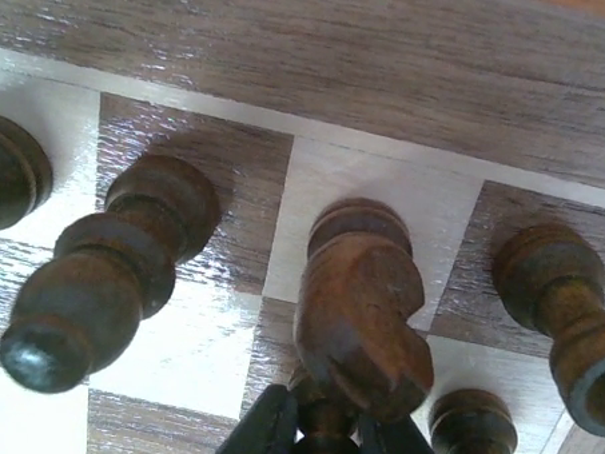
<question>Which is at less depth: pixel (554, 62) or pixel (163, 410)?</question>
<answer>Pixel (554, 62)</answer>
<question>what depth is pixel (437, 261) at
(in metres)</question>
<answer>Around 0.09 m</answer>
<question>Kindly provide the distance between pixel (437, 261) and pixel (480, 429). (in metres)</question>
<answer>Around 0.03 m</answer>
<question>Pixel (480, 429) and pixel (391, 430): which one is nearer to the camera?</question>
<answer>Pixel (391, 430)</answer>
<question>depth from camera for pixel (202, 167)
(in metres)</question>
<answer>Around 0.09 m</answer>
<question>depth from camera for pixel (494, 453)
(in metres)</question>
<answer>Around 0.09 m</answer>
